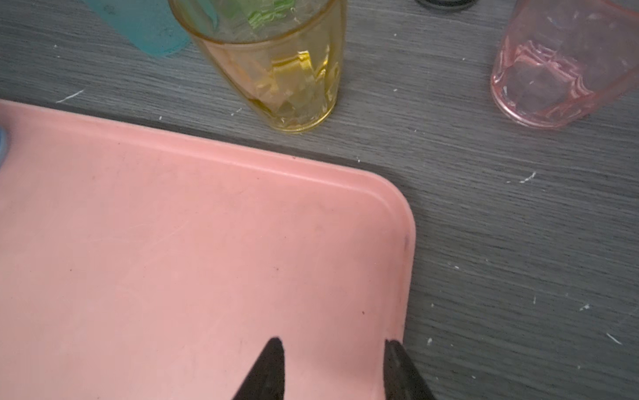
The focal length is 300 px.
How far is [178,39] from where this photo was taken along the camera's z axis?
232mm

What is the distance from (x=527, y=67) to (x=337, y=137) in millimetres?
116

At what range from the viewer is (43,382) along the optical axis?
7.29 inches

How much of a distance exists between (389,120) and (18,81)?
0.998 ft

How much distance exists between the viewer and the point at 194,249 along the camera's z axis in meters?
0.193

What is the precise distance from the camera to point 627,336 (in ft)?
0.483

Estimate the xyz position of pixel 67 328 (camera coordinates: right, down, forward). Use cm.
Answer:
(-15.1, 7.2, 19.1)

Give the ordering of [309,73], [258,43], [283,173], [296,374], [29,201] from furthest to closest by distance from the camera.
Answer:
[29,201]
[283,173]
[296,374]
[309,73]
[258,43]

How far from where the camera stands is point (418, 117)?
0.196 meters

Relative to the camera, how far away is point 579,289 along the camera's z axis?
0.156 m

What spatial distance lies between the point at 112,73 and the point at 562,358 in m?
0.353

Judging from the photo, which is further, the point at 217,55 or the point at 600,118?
the point at 600,118

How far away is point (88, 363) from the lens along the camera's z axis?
0.184 m

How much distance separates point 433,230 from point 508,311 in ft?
0.182

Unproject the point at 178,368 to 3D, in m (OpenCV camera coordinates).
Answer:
(-0.078, 0.088, 0.176)

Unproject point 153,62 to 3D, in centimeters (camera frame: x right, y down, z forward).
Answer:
(-13.3, -10.5, 24.1)

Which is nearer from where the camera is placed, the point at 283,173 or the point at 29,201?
the point at 283,173

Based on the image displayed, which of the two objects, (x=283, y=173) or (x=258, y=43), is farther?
(x=283, y=173)

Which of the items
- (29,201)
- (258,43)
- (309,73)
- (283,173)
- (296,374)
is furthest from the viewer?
(29,201)

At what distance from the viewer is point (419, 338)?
0.162 metres

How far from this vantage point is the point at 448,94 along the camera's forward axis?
0.198m

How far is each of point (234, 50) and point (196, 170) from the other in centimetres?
10.7

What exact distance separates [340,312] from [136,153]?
175 mm
